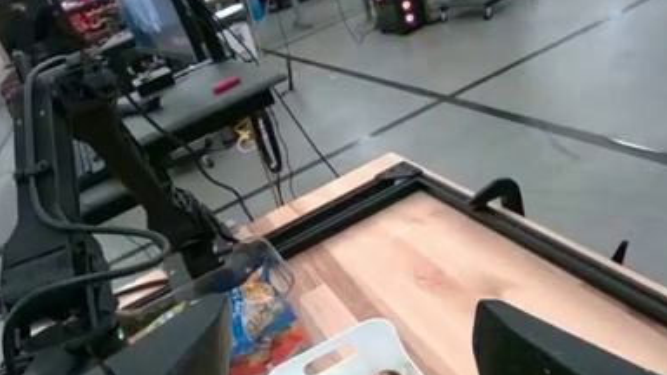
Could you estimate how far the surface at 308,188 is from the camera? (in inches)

122 inches

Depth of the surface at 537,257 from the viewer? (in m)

0.70 meters

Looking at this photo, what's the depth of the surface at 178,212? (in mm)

756 millimeters

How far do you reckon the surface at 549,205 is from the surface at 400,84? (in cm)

201 centimeters

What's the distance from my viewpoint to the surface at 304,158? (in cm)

347 centimeters

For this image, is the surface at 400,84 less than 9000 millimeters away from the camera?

yes

